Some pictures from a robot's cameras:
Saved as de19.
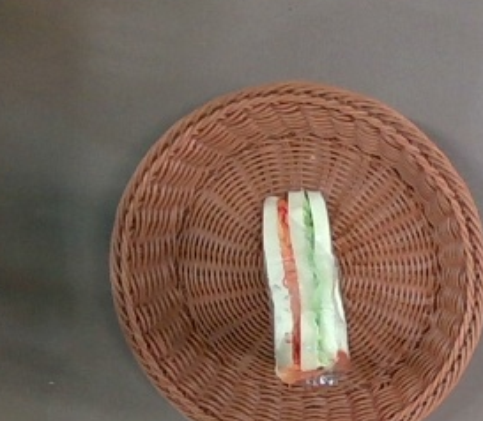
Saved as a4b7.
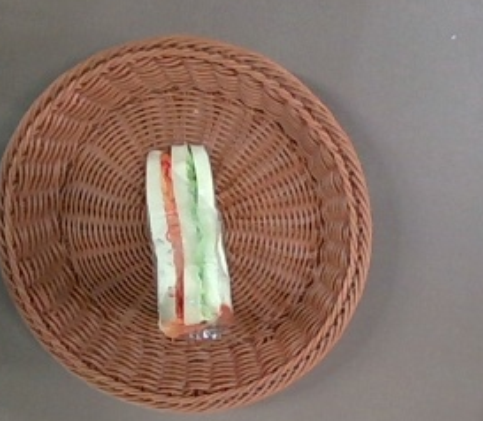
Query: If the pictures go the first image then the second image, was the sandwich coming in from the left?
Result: no
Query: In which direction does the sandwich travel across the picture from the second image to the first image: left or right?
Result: right
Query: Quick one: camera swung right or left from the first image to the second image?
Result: right
